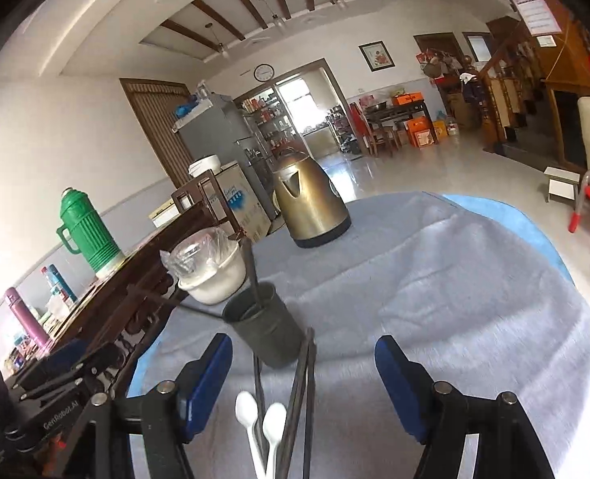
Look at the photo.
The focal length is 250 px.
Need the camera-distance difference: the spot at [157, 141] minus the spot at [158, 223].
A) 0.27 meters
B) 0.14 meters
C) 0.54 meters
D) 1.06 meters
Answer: C
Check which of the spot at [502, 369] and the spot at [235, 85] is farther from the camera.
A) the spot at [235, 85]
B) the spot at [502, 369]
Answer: A
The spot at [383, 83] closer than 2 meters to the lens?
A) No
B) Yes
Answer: A
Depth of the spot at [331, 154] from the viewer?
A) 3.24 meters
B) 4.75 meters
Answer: B
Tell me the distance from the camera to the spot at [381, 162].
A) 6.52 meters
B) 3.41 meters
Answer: B
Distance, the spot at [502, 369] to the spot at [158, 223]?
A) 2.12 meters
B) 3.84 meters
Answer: A
